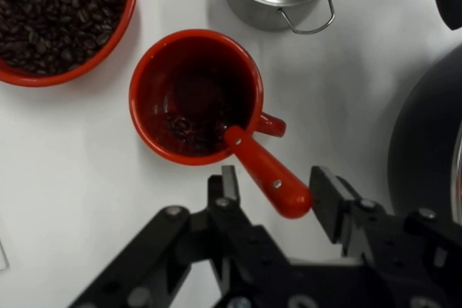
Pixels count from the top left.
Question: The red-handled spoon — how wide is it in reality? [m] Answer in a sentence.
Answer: Measured across, the red-handled spoon comes to 0.016 m.

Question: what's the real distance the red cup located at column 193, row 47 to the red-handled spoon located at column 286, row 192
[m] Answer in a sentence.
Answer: The segment joining the red cup located at column 193, row 47 and the red-handled spoon located at column 286, row 192 has a length of 0.140 m.

